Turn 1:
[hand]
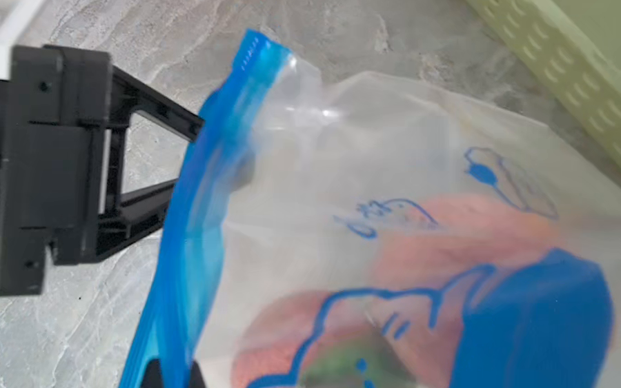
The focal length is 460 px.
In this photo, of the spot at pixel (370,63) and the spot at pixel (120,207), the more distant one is the spot at pixel (370,63).
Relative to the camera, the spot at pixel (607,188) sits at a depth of 298 mm.
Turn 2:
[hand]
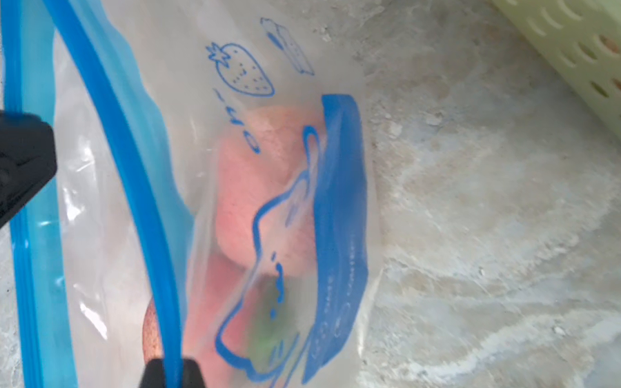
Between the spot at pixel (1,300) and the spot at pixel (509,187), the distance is 275 mm.
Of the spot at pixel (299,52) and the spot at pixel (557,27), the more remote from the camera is the spot at pixel (299,52).
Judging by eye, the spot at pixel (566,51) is 201 mm from the camera.
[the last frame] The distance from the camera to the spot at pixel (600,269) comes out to 238 mm.
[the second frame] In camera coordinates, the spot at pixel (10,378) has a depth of 257 mm.
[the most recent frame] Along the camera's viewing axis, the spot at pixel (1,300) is 253 mm out.
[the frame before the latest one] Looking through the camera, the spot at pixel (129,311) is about 334 mm away.
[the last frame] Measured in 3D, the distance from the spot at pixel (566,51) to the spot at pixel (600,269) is 88 mm.
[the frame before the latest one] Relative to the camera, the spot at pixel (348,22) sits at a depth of 330 mm.
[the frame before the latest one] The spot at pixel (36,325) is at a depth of 345 mm.
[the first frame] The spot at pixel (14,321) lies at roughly 349 mm from the camera.
